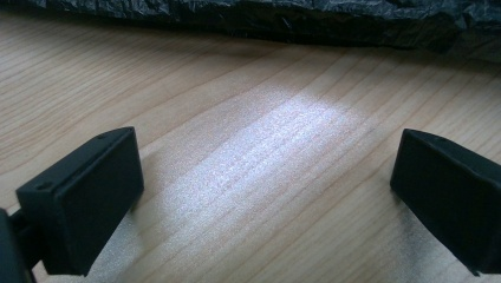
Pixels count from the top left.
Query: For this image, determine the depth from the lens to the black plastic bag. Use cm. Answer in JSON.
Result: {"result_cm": 10.1}
